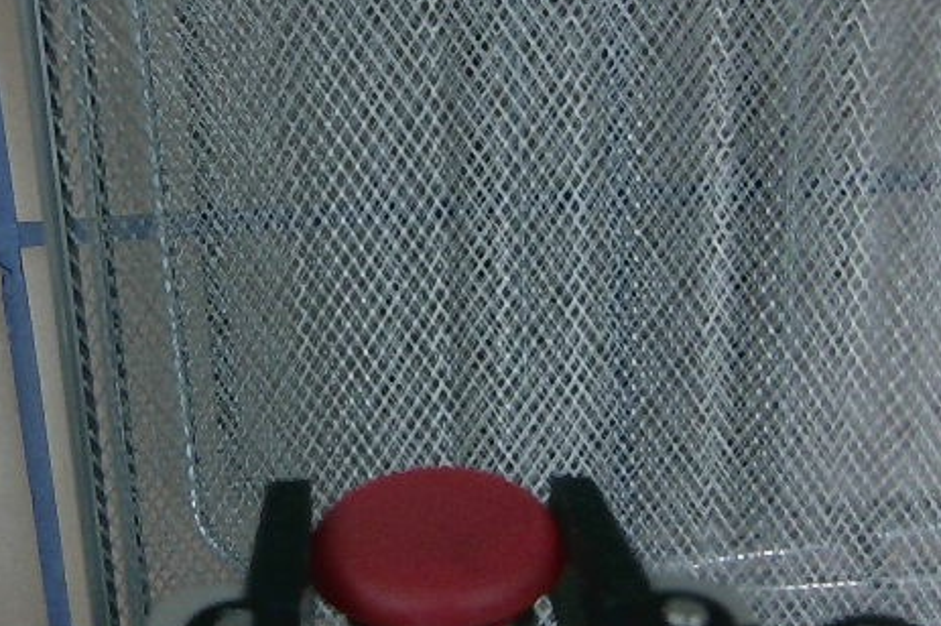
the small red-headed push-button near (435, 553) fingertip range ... 28 mm
